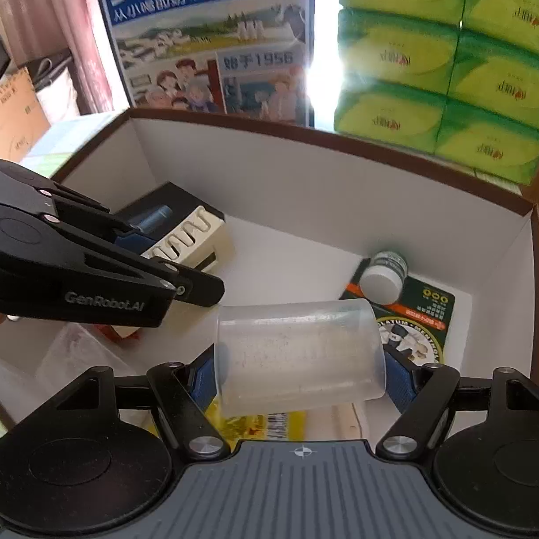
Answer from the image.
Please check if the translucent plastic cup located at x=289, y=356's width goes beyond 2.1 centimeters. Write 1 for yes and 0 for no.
1

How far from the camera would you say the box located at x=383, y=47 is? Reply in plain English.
The box located at x=383, y=47 sits about 29.4 centimeters away.

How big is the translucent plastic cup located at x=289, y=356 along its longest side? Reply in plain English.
It measures roughly 6.5 centimeters.

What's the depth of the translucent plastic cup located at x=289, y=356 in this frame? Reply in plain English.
About 12.2 centimeters from the camera.

